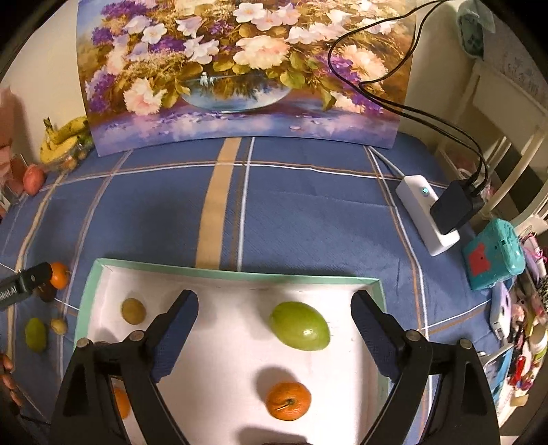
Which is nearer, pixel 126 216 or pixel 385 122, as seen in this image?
pixel 126 216

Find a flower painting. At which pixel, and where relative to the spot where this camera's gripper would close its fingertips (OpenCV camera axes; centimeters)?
(240,68), offset (-4.8, -27.5, 10.0)

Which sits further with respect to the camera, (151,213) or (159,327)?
(151,213)

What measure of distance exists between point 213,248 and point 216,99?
0.229m

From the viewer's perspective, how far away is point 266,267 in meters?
0.201

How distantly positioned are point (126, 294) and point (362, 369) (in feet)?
0.808

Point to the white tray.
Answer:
(219, 270)

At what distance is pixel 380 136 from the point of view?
0.301m

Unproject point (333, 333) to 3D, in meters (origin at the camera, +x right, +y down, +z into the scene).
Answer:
(0.055, 0.089, 0.171)

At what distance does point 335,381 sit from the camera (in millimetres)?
147

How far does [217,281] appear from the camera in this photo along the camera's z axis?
0.183 metres

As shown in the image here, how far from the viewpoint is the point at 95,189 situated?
0.834 feet

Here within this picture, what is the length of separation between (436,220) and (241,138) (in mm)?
310

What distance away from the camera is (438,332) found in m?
0.163

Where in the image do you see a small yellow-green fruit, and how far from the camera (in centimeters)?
[133,310], 15.3 centimeters

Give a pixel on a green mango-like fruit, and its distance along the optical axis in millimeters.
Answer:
(300, 326), 144 millimeters

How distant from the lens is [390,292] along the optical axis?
19.0 centimetres

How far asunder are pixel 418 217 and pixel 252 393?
0.279m

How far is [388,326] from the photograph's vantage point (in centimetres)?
7.2

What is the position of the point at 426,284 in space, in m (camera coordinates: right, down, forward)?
(0.178, 0.057, 0.191)

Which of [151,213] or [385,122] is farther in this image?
[385,122]
